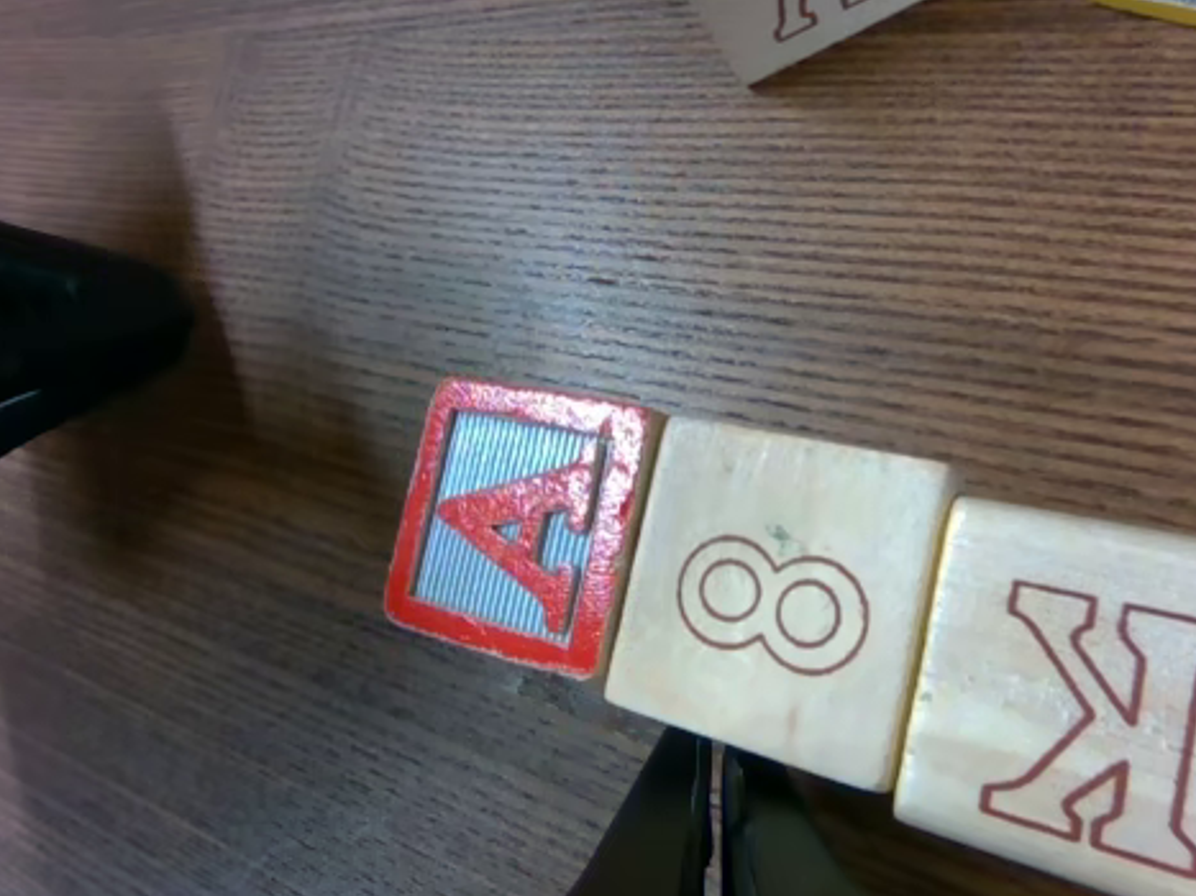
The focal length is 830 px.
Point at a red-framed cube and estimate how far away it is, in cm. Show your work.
Location: (536, 456)
Endpoints: (489, 654), (550, 392)
Span in the image = √((550 - 489)² + (654 - 392)²) = 269 px
Real span ≈ 2.9 cm
Depth = focal length · real span / span in the image = 830 · 2.9 / 269 = 8.9 cm
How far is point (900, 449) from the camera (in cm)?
10.5
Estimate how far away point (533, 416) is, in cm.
9.2
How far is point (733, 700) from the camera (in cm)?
7.8
